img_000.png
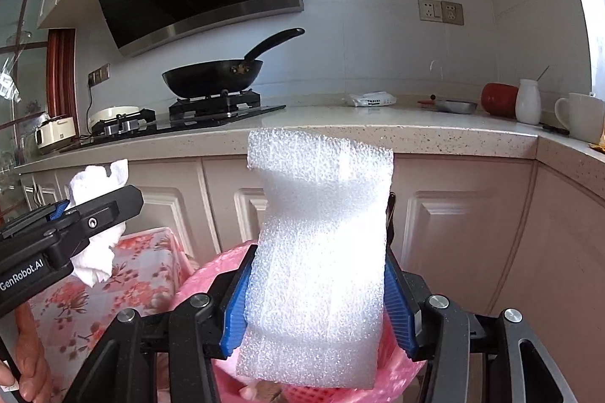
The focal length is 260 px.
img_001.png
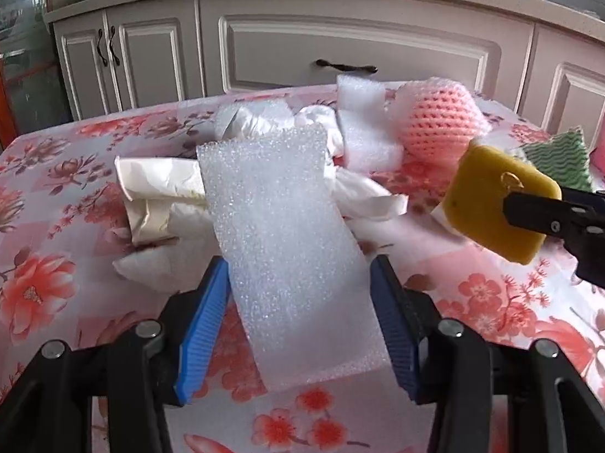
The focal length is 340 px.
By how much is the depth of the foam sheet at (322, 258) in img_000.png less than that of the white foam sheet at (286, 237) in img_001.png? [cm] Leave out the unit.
3
